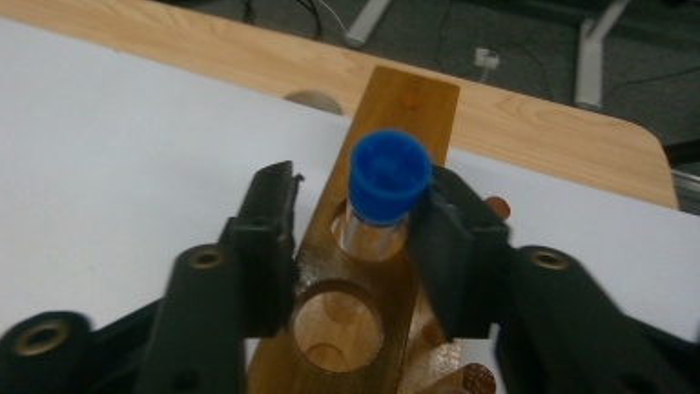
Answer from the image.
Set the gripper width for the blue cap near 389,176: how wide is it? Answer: 0.017 m.
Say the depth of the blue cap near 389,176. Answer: 0.073 m.
